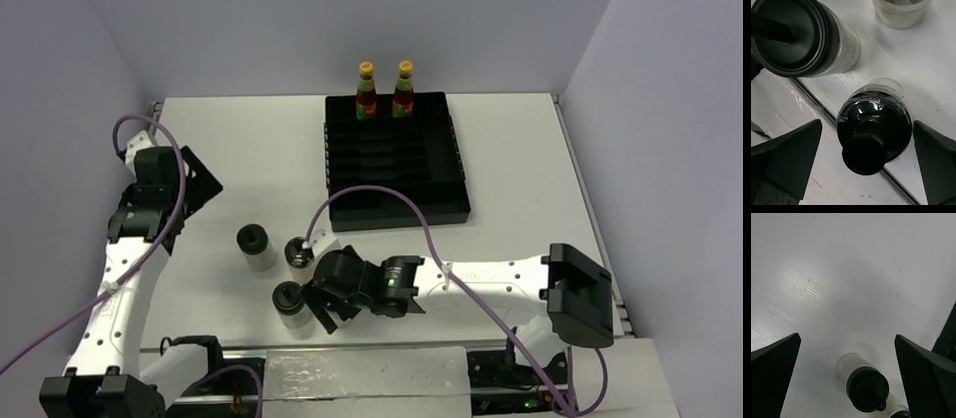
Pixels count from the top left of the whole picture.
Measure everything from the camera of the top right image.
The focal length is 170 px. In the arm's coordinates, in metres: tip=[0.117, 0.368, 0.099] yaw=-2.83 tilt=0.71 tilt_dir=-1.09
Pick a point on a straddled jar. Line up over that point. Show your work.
Straddled jar: at (875, 119)
Going straight down, the gripper lands at: (866, 124)
Error right in the image ≈ 0.013 m
Error up in the image ≈ 0.013 m
Image right, in the arm's axes = (cos(yaw), sin(yaw)) = (cos(-2.83), sin(-2.83)) = (-0.952, -0.307)
Image up, in the arm's axes = (-sin(yaw), cos(yaw)) = (0.307, -0.952)
Move = error right * image right + error up * image up = 0.013 * (-0.952, -0.307) + 0.013 * (0.307, -0.952) = (-0.008, -0.016) m
New position = tip + move = (0.117, 0.368) + (-0.008, -0.016) = (0.109, 0.352) m
Distance to move = sqrt((-0.008)^2 + (-0.016)^2) = 0.018 m
Already lined up (within 0.02 m)? 0.018 < 0.02, so yes
